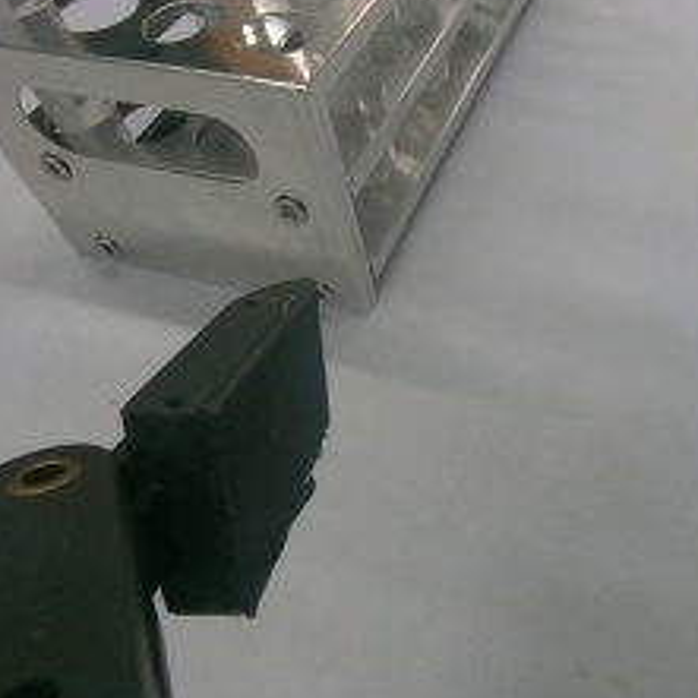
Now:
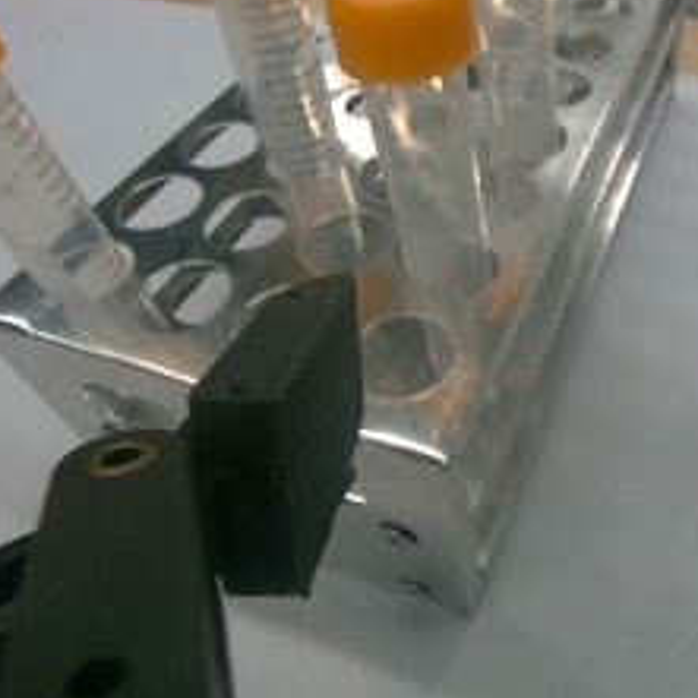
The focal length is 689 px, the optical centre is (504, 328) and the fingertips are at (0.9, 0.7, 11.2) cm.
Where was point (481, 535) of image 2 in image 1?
[371, 246]
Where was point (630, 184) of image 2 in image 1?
[517, 7]
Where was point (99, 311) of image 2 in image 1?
[27, 24]
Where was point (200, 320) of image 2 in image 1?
[112, 23]
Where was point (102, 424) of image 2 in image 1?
[41, 152]
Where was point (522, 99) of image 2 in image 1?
out of view
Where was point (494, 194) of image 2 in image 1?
out of view
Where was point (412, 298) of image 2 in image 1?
out of view
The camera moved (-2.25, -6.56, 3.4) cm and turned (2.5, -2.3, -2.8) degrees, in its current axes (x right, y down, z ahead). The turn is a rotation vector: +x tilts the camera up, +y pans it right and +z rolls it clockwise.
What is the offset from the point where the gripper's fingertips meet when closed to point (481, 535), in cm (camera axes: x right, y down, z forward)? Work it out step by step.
Same point in image 1: (371, 246)
Lens distortion: small
Without the rotation = (371, 246) rotated by (-2.5, 2.3, 2.8) degrees = (403, 271)
Parallax in y = 271 − 535 = -264 px
Pixels from centre = 271 − 328 = -57 px
Depth = (focal length × move down − pixels from centre × move ahead) / parallax = (689 × (-6.56) − (-57) × 3.4) / (-264) = (-4519.84 − (-193.8)) / (-264) = -4326.04 / (-264) = 16.4 cm
Right of the camera = (x − centre x) × depth / focal length = (481 − 504) × 16.4 / 689 = -0.5 cm
Down from the camera = (y − centre y) × depth / focal length = (535 − 328) × 16.4 / 689 = 4.9 cm
From the fingertips = (right, down, depth) − fingertips = (-0.5, 4.9, 16.4) − (0.9, 0.7, 11.2) = (-1.4, 4.2, 5.2) cm
Would the fingertips close on that exact spot? no
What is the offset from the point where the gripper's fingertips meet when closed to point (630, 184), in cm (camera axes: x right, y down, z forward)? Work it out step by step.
Same point in image 1: (517, 7)
Lens distortion: small
Without the rotation = (517, 7) rotated by (-2.5, 2.3, 2.8) degrees = (559, 44)
Parallax in y = 44 − 184 = -140 px
Pixels from centre = 44 − 328 = -284 px
Depth = (focal length × move down − pixels from centre × move ahead) / parallax = (689 × (-6.56) − (-284) × 3.4) / (-140) = (-4519.84 − (-965.6)) / (-140) = -3554.24 / (-140) = 25.4 cm
Right of the camera = (x − centre x) × depth / focal length = (630 − 504) × 25.4 / 689 = 4.6 cm
Down from the camera = (y − centre y) × depth / focal length = (184 − 328) × 25.4 / 689 = -5.3 cm
From the fingertips = (right, down, depth) − fingertips = (4.6, -5.3, 25.4) − (0.9, 0.7, 11.2) = (3.7, -6.0, 14.2) cm
Would the fingertips close on that exact spot? no
